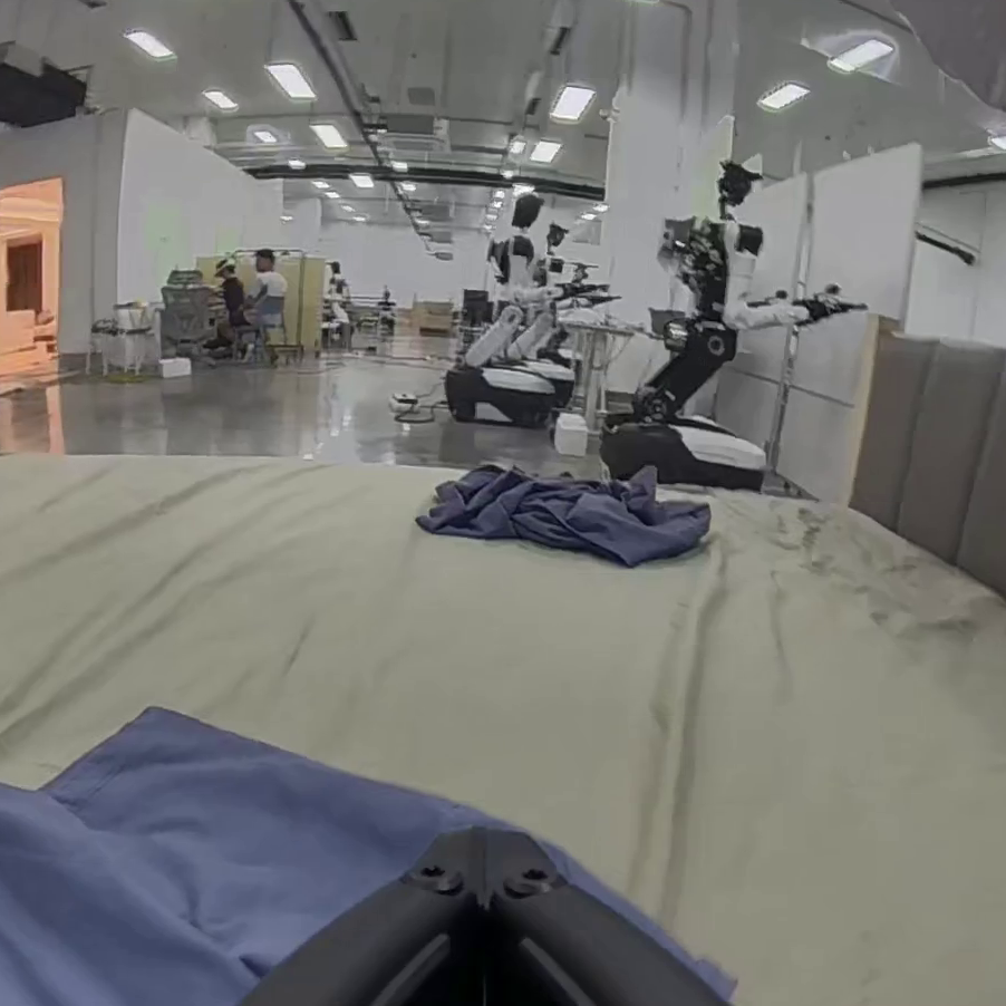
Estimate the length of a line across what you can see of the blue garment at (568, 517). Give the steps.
Actual size ≈ 36.0 cm
Edge pixels: (424, 514), (708, 520)
Size in pixels = √((708 − 424)² + (520 − 514)²) = 284 px
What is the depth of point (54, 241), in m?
5.443
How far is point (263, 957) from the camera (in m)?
0.217
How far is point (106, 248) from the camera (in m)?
5.430
